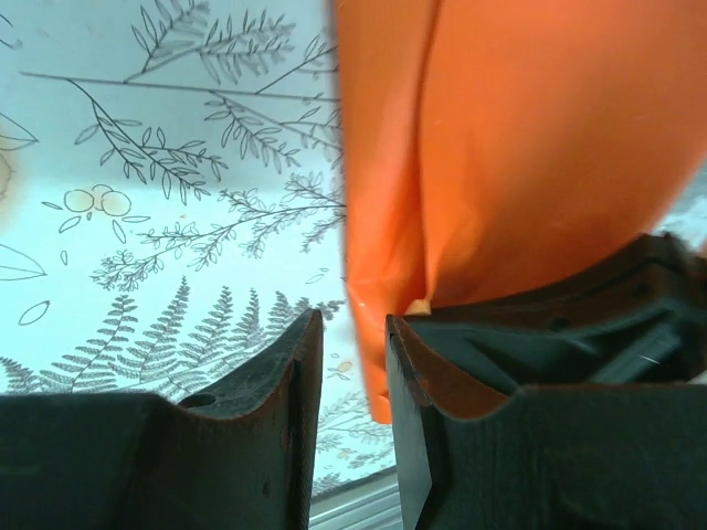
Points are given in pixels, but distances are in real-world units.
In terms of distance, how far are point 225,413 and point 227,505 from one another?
0.013 meters

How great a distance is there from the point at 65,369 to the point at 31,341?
1.9cm

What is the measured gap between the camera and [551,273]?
0.758 feet

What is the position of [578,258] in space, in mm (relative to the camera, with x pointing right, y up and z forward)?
(123, 4, 230)

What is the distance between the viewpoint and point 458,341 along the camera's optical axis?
207 mm

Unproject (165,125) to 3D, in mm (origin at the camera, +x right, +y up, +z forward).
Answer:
(-59, 45, 138)

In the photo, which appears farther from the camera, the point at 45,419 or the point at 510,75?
the point at 510,75

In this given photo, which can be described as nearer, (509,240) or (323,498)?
(509,240)

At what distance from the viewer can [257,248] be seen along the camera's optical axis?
18.1 centimetres

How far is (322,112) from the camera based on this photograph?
0.161m

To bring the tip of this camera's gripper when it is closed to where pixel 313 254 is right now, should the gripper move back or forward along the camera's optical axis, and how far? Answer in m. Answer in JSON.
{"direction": "forward", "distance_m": 0.048}

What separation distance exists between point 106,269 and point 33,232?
0.084 ft

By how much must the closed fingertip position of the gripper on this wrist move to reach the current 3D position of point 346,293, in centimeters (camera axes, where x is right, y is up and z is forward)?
(-0.3, 0.5, 7.2)

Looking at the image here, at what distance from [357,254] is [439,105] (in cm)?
7.4

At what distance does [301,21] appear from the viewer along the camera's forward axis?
140 mm

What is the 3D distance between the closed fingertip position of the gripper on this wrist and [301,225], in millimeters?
55

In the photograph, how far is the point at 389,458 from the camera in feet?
1.172

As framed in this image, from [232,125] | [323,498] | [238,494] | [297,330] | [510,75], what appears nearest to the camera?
[238,494]

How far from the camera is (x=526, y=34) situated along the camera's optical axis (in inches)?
6.65

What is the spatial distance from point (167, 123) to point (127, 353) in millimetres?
98

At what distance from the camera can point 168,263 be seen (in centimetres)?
16.5

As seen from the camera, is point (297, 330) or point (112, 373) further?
point (112, 373)

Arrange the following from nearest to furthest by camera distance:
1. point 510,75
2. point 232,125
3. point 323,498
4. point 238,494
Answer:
point 238,494
point 232,125
point 510,75
point 323,498

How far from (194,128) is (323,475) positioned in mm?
268

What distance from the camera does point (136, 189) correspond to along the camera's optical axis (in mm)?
144

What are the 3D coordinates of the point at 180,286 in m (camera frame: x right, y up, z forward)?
(-0.068, -0.008, 0.173)

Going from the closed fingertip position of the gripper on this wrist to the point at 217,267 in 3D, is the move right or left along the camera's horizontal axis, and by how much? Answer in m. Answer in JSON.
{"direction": "left", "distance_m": 0.055}
